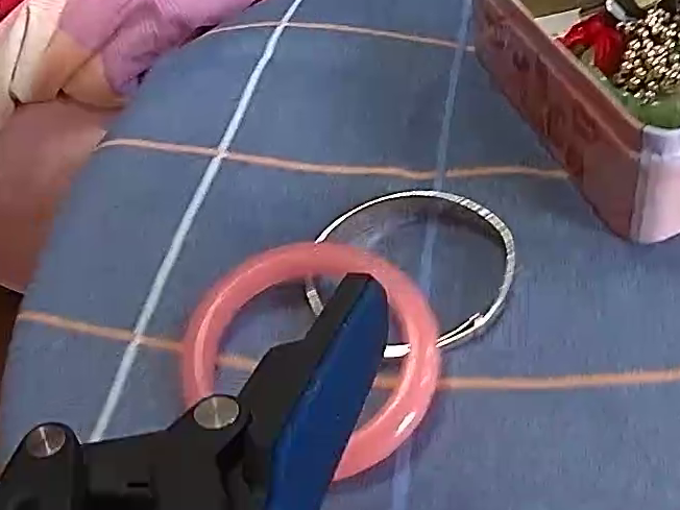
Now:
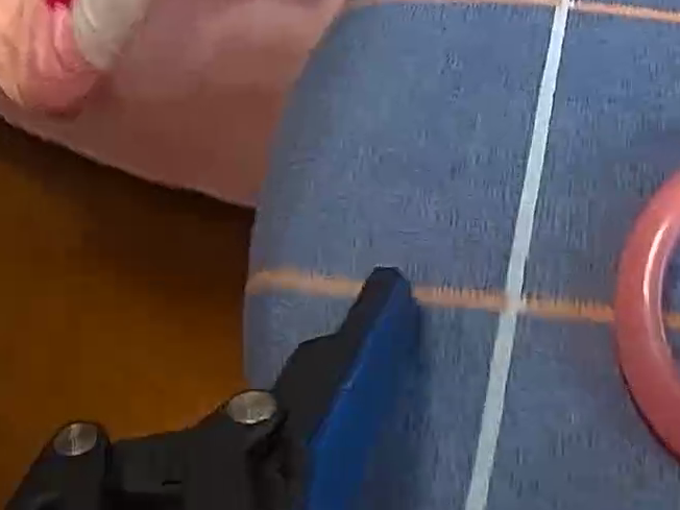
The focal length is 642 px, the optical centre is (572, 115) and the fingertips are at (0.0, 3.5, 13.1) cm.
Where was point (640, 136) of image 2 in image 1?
[238, 246]
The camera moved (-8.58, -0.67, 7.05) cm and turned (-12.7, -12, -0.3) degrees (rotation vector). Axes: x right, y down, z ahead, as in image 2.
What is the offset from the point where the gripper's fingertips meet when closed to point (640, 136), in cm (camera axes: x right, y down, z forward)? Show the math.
Match in image 1: (238, 246)
Lens distortion: too large to triangulate
Estimated depth ≈ 14.5 cm
Right of the camera = (x - centre x) × depth / focal length = (640 - 572) × 14.5 / 642 = 1.5 cm
Down from the camera = (y - centre y) × depth / focal length = (136 - 115) × 14.5 / 642 = 0.5 cm
Offset = (right, down, depth) - fingertips = (1.5, 0.5, 14.5) - (0.0, 3.5, 13.1) = (1.5, -3.0, 1.4) cm
Would the fingertips close on that exact spot? no
